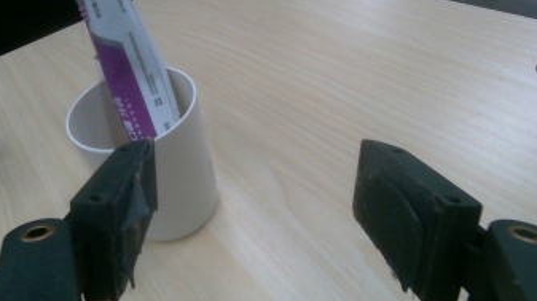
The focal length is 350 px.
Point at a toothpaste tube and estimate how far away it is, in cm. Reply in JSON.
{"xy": [131, 64], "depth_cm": 20.1}
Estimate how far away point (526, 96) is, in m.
0.284
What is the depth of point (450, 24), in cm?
37.7
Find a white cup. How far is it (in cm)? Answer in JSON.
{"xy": [185, 177], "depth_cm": 20.1}
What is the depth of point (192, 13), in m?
0.495
